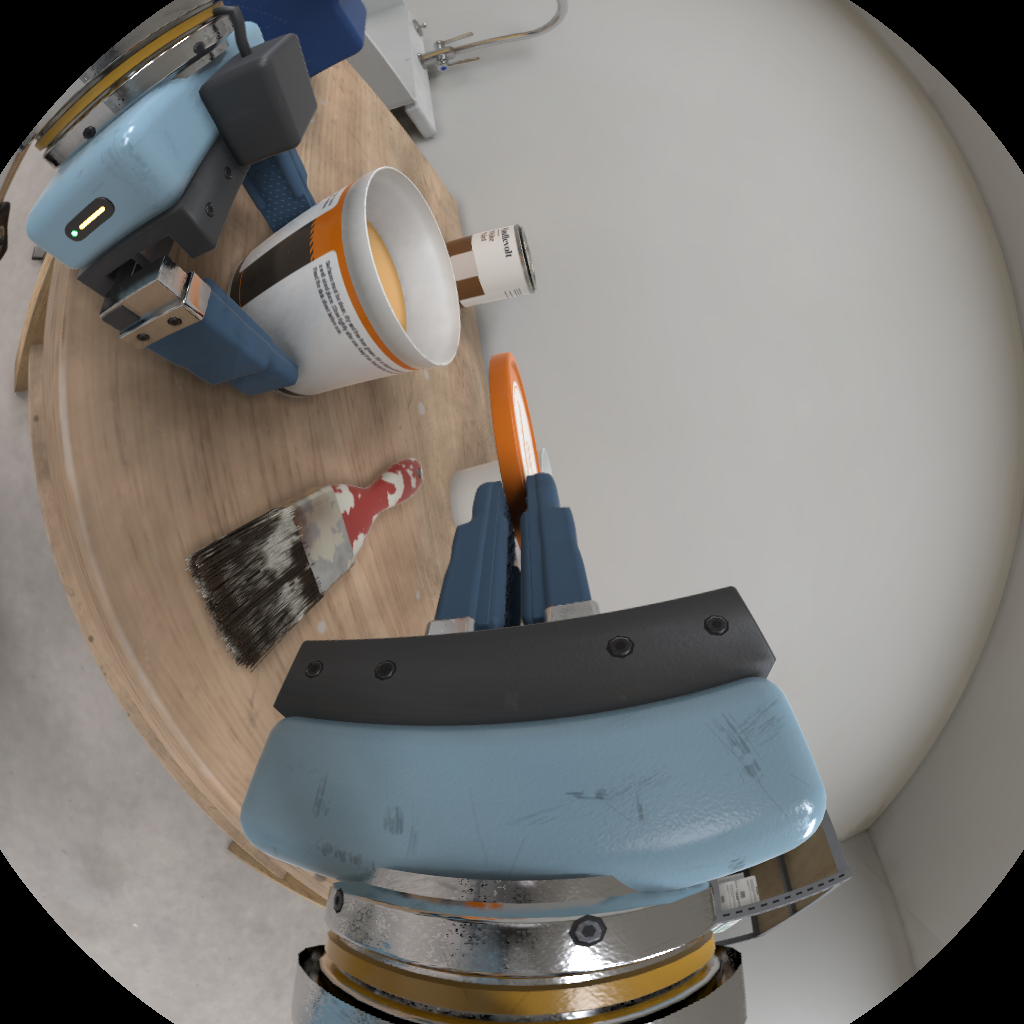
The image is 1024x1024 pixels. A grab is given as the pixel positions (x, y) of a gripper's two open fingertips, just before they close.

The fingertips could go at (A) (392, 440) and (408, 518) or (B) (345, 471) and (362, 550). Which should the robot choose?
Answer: B

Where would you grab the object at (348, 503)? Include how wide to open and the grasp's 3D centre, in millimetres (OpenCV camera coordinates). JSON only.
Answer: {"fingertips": [[326, 466], [357, 565]], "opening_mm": 65, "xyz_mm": [-104, 3, 209]}

